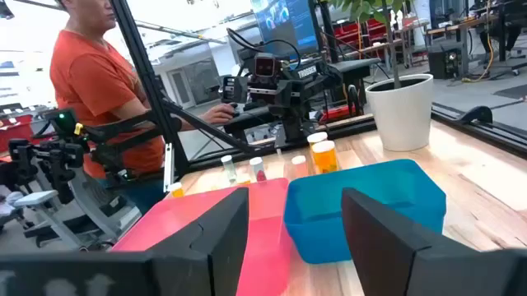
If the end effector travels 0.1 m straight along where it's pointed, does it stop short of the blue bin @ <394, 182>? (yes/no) Yes
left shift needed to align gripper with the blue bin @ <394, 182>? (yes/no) No
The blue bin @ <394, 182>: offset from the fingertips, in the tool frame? 0.183 m right / 0.133 m down / 0.264 m forward
